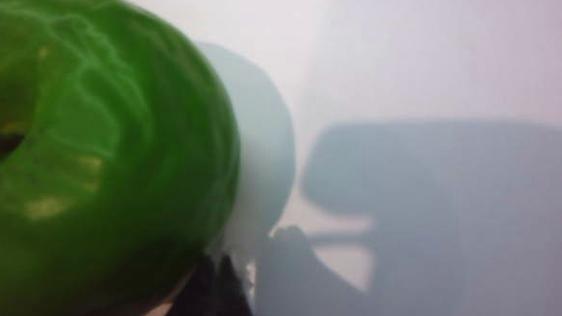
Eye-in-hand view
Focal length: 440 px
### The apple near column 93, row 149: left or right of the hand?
left

